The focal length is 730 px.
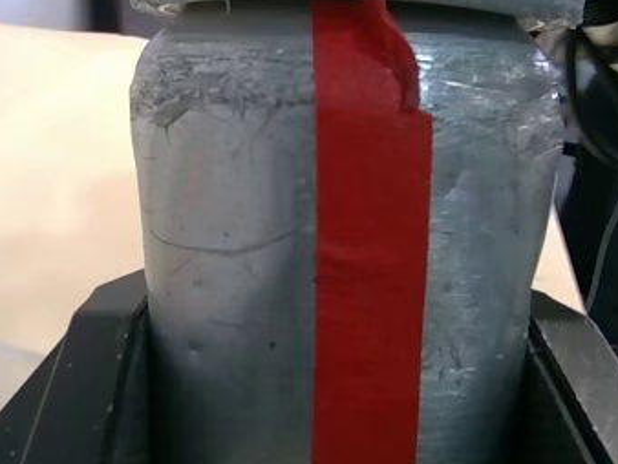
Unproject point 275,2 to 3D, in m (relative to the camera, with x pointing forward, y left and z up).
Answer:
(0.066, 0.003, 0.021)

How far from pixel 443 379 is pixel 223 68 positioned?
0.03 m

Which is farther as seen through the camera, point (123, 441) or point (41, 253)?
point (41, 253)

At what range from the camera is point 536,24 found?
0.240 feet

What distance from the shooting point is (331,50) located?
62mm

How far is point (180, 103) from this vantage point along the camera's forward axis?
6.6 centimetres

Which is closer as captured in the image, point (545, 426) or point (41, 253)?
point (545, 426)

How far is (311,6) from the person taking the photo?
65 millimetres

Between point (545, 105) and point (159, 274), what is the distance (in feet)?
0.13

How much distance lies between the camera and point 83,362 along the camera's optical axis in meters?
0.07

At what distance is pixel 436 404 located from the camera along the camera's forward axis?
0.218 feet

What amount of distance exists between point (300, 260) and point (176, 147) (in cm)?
1.6

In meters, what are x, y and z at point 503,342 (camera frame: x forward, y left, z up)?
(0.070, -0.018, -0.011)

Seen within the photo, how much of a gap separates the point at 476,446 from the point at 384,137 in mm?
31

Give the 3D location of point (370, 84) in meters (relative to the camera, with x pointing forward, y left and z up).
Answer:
(0.062, -0.005, 0.012)

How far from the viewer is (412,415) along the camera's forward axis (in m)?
0.07

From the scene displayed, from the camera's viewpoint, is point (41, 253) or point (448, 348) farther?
point (41, 253)

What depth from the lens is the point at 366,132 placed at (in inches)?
2.42

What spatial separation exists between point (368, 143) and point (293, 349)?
19 mm

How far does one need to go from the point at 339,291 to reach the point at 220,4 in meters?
0.03

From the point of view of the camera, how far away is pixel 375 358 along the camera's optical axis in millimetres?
64
